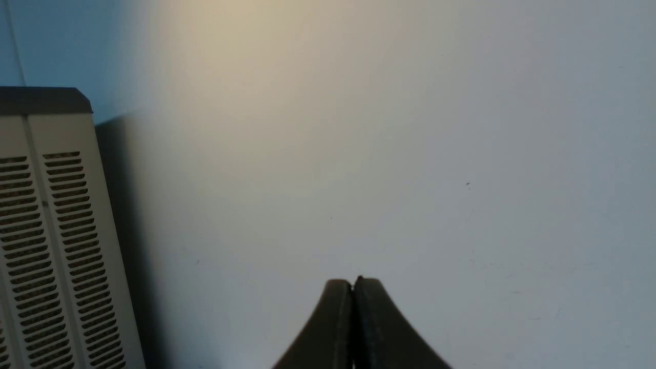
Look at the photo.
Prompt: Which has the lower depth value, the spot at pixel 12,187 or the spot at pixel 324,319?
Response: The spot at pixel 324,319 is the nearer one.

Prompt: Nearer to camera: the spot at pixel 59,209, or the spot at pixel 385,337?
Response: It's the spot at pixel 385,337.

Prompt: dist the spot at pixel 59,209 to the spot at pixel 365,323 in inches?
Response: That's roughly 18.4 inches.

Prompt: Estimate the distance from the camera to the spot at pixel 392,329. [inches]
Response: Depth: 3.4 inches.

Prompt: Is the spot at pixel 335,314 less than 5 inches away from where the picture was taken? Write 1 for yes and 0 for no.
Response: 1

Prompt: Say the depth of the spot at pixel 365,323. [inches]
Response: 3.6 inches.

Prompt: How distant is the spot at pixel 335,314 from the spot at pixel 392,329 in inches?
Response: 0.5 inches

